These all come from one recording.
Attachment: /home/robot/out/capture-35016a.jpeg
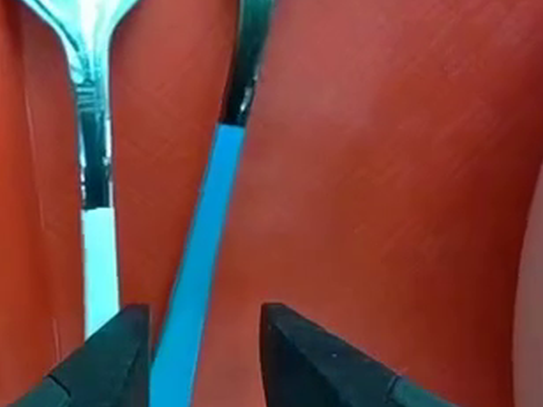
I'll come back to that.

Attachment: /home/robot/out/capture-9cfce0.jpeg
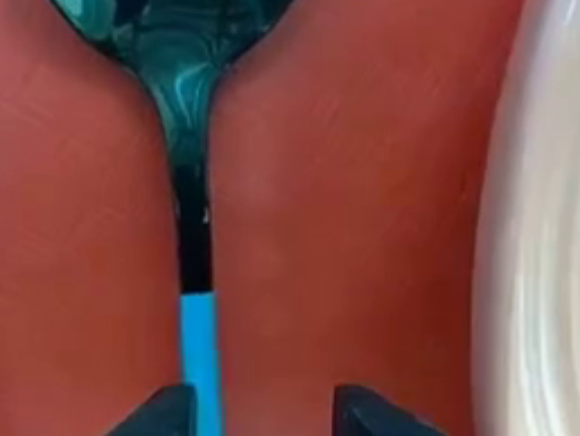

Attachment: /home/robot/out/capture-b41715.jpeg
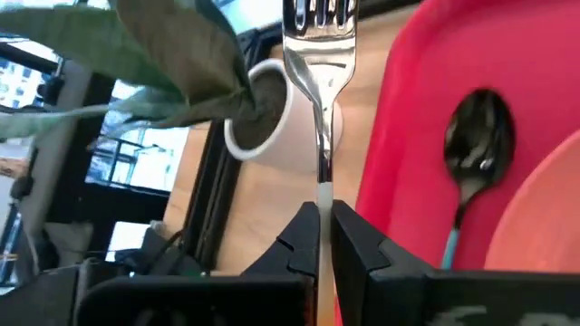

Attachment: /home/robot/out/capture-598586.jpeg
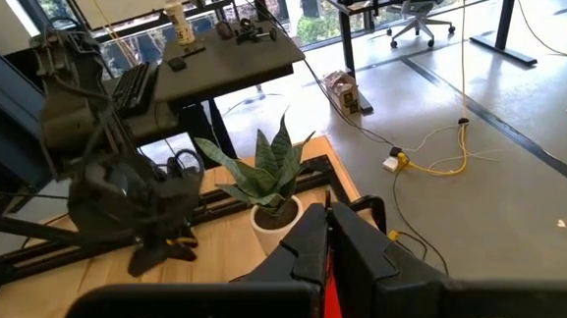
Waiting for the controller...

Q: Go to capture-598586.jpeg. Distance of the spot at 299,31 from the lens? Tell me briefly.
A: The spot at 299,31 sits about 352.5 cm away.
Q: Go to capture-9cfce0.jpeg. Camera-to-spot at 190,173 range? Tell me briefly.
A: Estimated at 10.7 cm.
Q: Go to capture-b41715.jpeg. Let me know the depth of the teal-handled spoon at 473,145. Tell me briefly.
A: Depth: 18.8 cm.
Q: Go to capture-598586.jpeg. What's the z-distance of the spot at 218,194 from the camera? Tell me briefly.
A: Approximately 72.9 cm.
